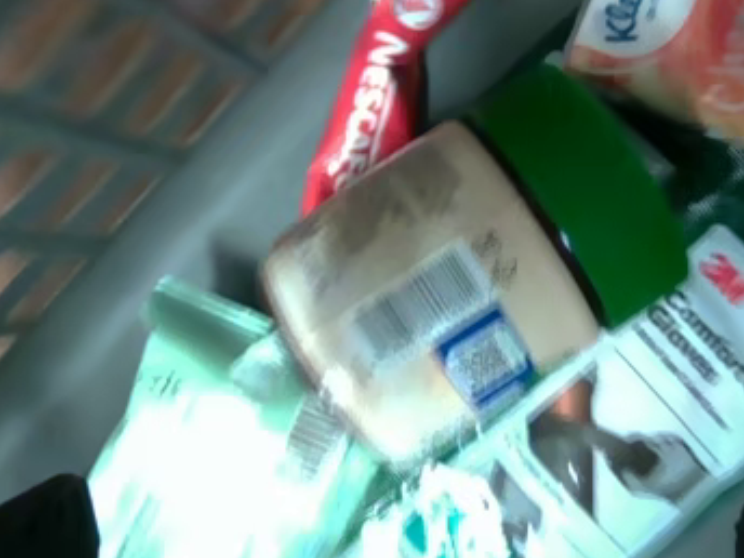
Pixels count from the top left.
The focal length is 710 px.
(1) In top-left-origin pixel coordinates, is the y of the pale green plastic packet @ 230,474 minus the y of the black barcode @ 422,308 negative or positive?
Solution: Positive.
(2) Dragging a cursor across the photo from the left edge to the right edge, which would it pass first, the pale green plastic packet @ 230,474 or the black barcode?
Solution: The pale green plastic packet.
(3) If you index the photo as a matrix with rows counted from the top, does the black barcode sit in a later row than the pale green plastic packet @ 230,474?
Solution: No.
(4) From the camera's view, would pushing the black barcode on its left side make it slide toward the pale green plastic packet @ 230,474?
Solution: No.
